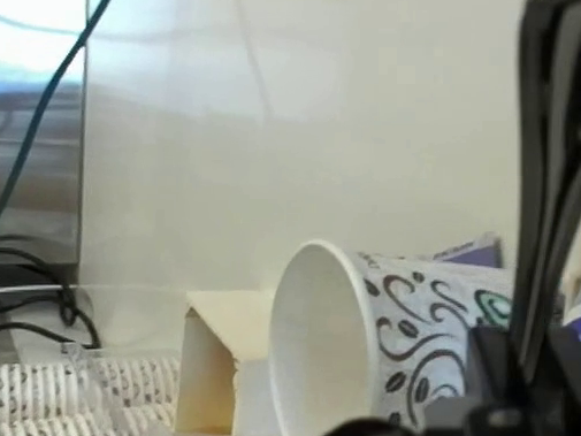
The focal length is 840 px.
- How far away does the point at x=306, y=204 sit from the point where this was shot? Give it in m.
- Approx. 0.599 m
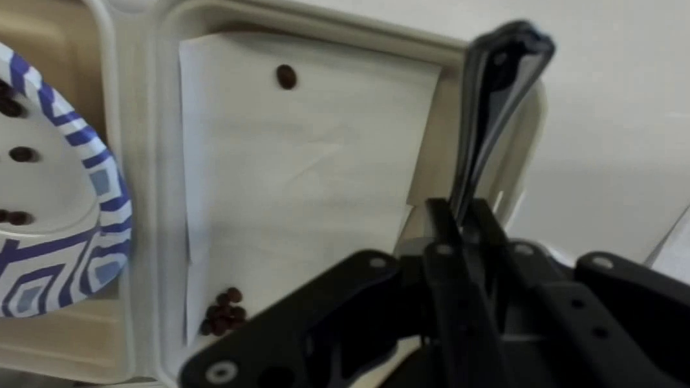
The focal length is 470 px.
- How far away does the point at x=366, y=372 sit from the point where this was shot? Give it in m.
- Approx. 0.118 m
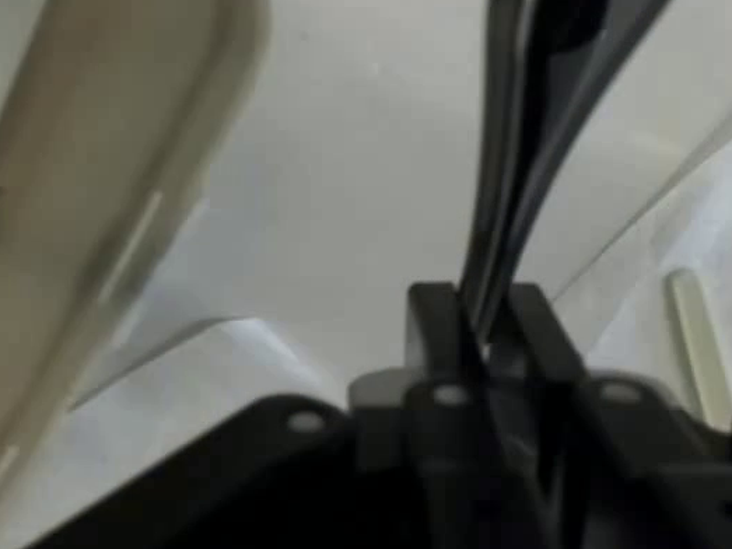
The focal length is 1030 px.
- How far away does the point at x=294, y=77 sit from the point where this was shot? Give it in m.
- Approx. 0.247 m
